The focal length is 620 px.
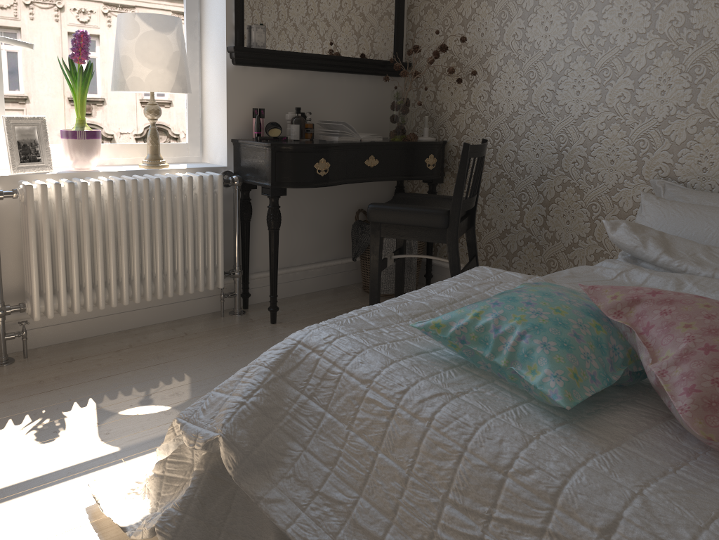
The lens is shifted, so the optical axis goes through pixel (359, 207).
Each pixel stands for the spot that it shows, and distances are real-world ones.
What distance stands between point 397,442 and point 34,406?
1489 mm

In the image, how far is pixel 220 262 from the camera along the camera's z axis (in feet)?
9.13

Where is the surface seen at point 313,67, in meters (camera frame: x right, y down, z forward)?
(-0.23, -0.70, 3.11)

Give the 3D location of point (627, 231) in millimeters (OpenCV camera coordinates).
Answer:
(880, 79, 2035)

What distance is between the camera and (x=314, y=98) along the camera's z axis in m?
3.18

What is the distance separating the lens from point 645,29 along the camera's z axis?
8.12ft

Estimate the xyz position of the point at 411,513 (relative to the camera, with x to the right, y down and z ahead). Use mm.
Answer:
(83, 486, 985)

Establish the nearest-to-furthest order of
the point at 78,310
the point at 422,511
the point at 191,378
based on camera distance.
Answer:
the point at 422,511 → the point at 191,378 → the point at 78,310

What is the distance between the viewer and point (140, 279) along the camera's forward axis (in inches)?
103

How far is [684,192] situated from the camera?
229 centimetres

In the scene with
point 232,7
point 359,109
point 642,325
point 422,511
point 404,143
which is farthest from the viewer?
point 359,109

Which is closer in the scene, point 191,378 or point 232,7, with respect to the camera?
point 191,378

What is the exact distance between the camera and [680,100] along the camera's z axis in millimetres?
2396

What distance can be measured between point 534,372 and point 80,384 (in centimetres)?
175

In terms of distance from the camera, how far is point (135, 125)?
2873 millimetres

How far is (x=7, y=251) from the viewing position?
7.79 ft

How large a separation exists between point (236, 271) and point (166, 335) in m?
0.43

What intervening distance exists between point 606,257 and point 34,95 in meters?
2.52

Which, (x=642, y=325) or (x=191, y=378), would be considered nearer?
(x=642, y=325)

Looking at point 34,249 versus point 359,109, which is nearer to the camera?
point 34,249

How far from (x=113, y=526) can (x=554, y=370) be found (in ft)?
3.64

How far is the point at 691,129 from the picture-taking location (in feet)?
7.79

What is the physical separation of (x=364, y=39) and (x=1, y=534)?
105 inches
